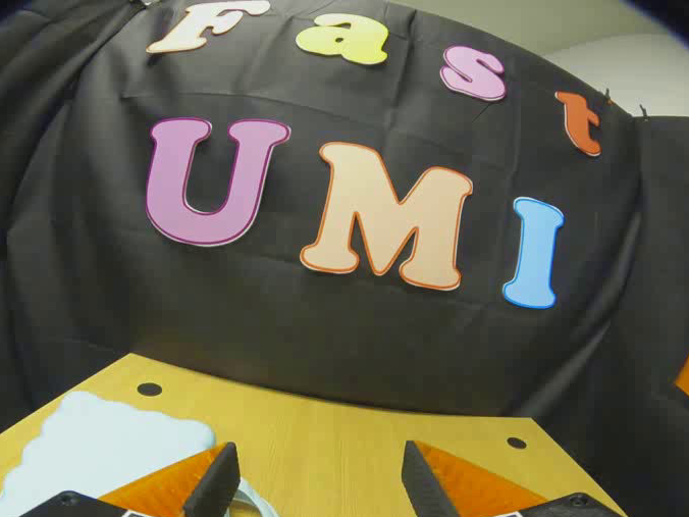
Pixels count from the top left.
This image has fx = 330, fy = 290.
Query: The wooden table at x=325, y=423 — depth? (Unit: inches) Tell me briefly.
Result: 20.7 inches.
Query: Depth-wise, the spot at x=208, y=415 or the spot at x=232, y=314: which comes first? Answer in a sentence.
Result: The spot at x=208, y=415 sits closer.
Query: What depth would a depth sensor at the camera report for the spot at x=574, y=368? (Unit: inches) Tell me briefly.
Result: Maybe 24.7 inches.
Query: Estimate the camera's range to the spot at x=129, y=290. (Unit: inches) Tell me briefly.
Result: 22.3 inches from the camera.
